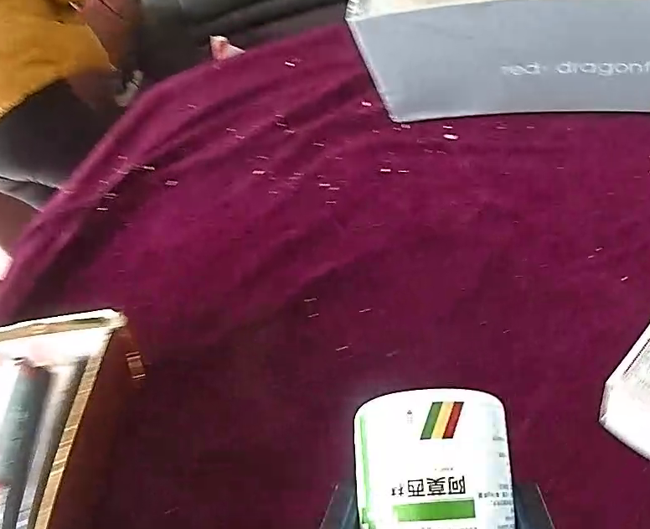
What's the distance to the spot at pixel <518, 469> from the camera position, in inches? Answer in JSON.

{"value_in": 6.9}

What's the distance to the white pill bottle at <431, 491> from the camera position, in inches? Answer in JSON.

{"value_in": 3.5}

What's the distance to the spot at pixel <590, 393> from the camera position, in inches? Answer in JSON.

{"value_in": 7.2}

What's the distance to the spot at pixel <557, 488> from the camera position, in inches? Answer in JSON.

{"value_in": 6.4}

